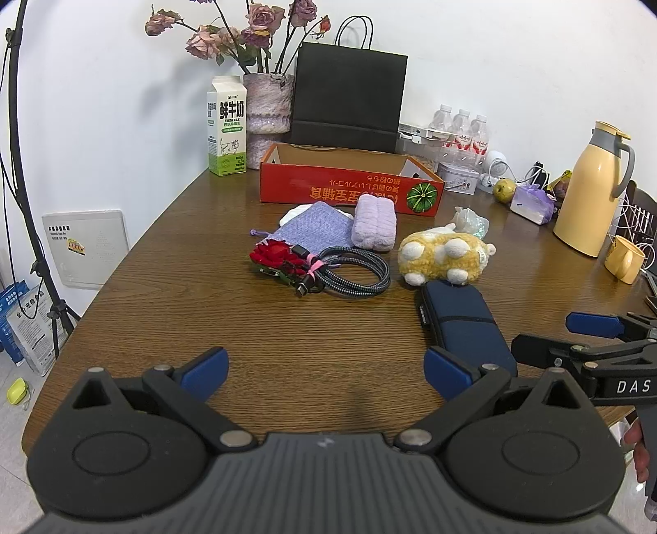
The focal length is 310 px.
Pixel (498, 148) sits 805 mm from the camera.
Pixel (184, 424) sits 66 mm from the camera.
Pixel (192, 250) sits 363 mm from the camera.
